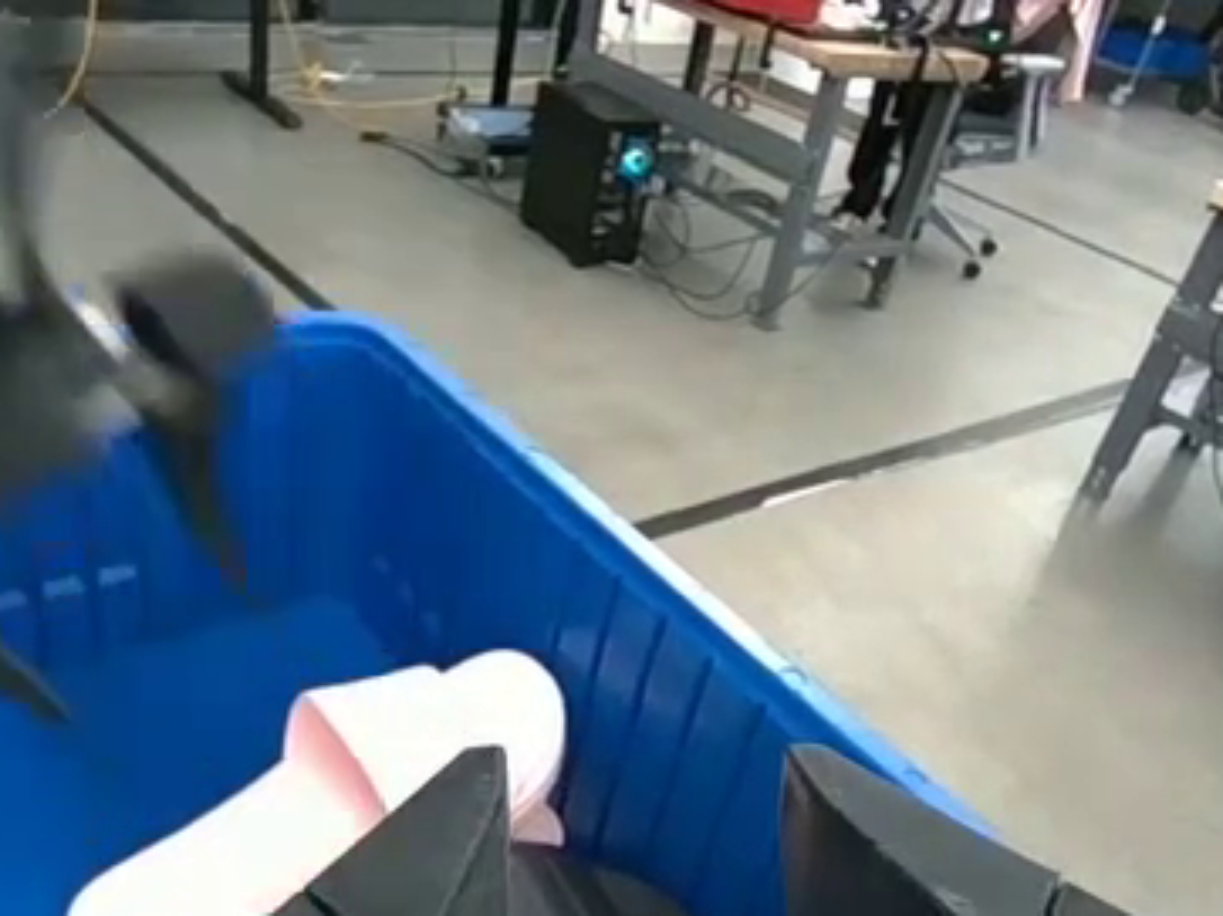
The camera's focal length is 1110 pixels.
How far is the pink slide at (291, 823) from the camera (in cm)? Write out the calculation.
Physical span ≈ 23.1 cm
Edge pixels: (69, 911), (562, 717)
Apparent span = √((562 - 69)² + (911 - 717)²) = 530 px
Distance from the camera = focal length × physical span / apparent span = 1110 × 23.1 / 530 = 48.4 cm
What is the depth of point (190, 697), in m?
0.676
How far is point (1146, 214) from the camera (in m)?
5.091
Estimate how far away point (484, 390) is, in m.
2.866
